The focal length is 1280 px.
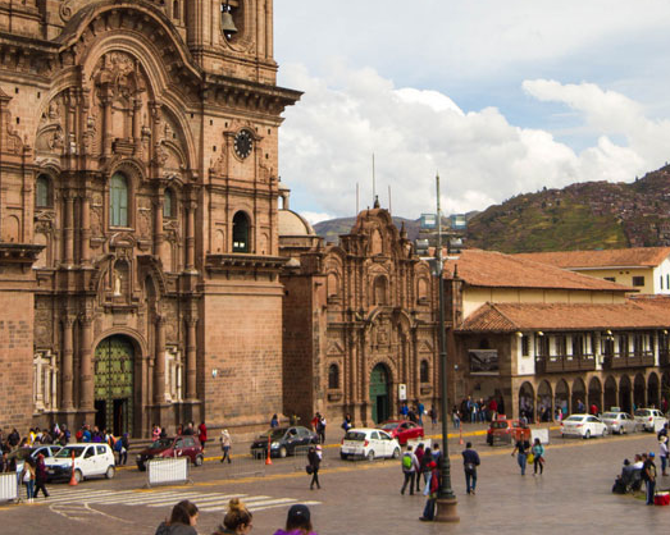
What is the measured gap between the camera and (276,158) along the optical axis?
176 ft

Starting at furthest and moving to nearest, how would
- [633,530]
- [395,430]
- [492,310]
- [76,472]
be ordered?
[492,310]
[395,430]
[76,472]
[633,530]

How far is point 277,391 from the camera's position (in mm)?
53009

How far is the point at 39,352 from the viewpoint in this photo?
43.3 metres

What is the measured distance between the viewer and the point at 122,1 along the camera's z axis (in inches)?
1810

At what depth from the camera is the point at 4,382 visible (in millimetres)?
40588

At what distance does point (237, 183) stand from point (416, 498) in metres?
20.3

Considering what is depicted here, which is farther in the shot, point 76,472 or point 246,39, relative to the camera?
point 246,39

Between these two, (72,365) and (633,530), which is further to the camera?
(72,365)

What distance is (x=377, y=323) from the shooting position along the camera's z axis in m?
62.7

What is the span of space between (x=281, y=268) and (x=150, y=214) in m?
7.40

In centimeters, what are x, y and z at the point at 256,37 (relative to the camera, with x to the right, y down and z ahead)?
(-326, -966, 5325)

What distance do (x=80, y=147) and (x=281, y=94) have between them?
11291 millimetres

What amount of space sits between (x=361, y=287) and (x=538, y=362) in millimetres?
11951

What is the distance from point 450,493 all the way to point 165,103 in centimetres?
2367

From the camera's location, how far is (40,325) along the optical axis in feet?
143

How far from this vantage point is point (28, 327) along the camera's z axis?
1635 inches

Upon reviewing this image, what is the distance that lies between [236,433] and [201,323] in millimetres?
4761

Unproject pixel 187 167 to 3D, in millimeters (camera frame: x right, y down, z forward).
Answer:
(-5737, -3919, 49492)

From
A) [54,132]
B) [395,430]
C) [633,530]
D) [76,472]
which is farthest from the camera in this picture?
[395,430]

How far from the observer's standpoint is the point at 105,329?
1794 inches

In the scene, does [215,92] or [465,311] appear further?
[465,311]

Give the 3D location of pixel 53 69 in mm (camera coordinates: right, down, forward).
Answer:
(-9859, -6935, 43817)
